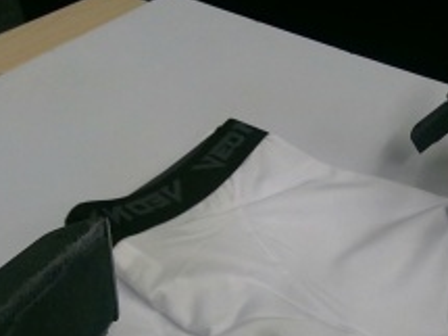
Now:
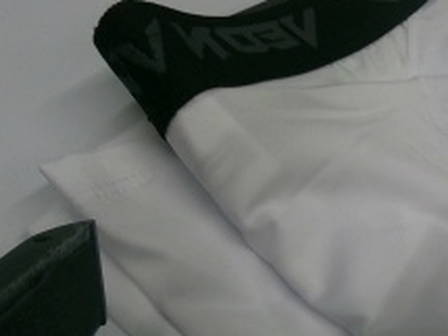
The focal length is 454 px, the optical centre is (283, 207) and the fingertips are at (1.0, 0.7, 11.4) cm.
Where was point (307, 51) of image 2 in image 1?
[175, 205]
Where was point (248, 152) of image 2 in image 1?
[147, 264]
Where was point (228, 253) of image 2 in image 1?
[143, 312]
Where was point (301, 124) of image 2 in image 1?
[173, 245]
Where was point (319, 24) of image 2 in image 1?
[183, 187]
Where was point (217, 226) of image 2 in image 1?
[137, 301]
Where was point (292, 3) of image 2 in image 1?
[167, 178]
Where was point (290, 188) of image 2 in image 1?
[170, 277]
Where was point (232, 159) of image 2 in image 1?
[139, 269]
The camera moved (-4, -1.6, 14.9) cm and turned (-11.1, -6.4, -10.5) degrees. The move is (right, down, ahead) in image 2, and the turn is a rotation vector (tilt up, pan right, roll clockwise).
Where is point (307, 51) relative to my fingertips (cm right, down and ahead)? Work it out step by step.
In image 1: (175, 205)
Lens distortion: small
With the camera's turn undone = (175, 205) rotated by (11.1, 6.4, 10.5) degrees = (236, 102)
Disparity in x = 236 - 307 = -71 px
Pixels from centre = 236 - 283 = -47 px
Depth = (focal length * move right - pixels from centre * move ahead) / disparity = (454 * (-4) - (-47) * 14.9) / (-71) = (-1816 - (-700.3)) / (-71) = -1115.7 / (-71) = 15.7 cm
Right of the camera = (x - centre x) * depth / focal length = (307 - 283) * 15.7 / 454 = 0.8 cm
Down from the camera = (y - centre y) * depth / focal length = (51 - 207) * 15.7 / 454 = -5.4 cm
Offset = (right, down, depth) - fingertips = (0.8, -5.4, 15.7) - (1.0, 0.7, 11.4) = (-0.2, -6.1, 4.3) cm
Between the fingers? no
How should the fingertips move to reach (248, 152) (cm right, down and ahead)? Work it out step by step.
In image 1: (147, 264)
Lens distortion: small
With the camera's turn undone = (147, 264) rotated by (11.1, 6.4, 10.5) degrees = (201, 155)
Disparity in x = 201 - 248 = -47 px
Pixels from centre = 201 - 283 = -82 px
Depth = (focal length * move right - pixels from centre * move ahead) / disparity = (454 * (-4) - (-82) * 14.9) / (-47) = (-1816 - (-1221.8)) / (-47) = -594.2 / (-47) = 12.6 cm
Right of the camera = (x - centre x) * depth / focal length = (248 - 283) * 12.6 / 454 = -1.0 cm
Down from the camera = (y - centre y) * depth / focal length = (152 - 207) * 12.6 / 454 = -1.5 cm
Offset = (right, down, depth) - fingertips = (-1.0, -1.5, 12.6) - (1.0, 0.7, 11.4) = (-2.0, -2.2, 1.2) cm
Between the fingers? no
